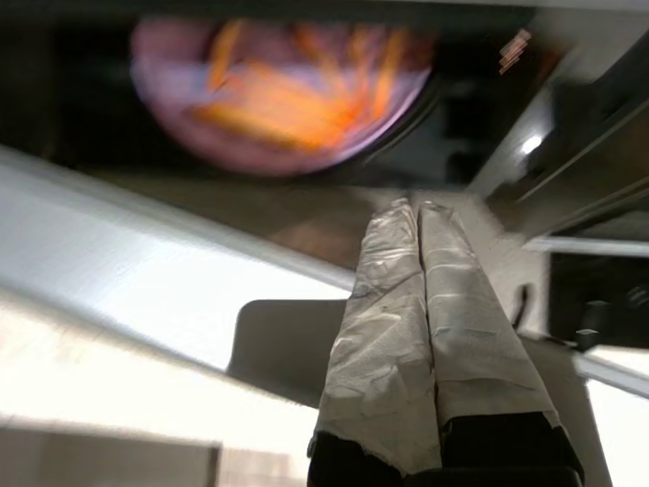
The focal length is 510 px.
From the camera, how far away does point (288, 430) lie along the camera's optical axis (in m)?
0.406

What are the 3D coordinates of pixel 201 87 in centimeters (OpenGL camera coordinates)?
(-8.3, 10.7, -35.5)

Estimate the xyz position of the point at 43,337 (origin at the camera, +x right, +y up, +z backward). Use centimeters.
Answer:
(-23.4, -7.9, -44.1)

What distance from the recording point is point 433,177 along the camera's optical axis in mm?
384

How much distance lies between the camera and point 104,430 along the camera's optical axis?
0.436m

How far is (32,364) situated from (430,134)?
1.230ft

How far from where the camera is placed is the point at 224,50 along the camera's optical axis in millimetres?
354

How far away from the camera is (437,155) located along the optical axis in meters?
0.364

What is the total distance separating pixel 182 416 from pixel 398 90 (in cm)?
30.4

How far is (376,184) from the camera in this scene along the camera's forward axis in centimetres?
39.7

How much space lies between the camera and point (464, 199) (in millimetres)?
396

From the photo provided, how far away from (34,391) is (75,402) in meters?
0.037

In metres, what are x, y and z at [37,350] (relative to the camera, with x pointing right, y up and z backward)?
(-0.239, -0.089, -0.441)

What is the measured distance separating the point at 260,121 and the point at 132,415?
26.2cm

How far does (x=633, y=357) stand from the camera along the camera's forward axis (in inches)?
14.62

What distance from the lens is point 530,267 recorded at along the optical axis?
15.31 inches

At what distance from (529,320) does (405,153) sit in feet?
0.542

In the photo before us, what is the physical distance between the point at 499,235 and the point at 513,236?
0.035 feet
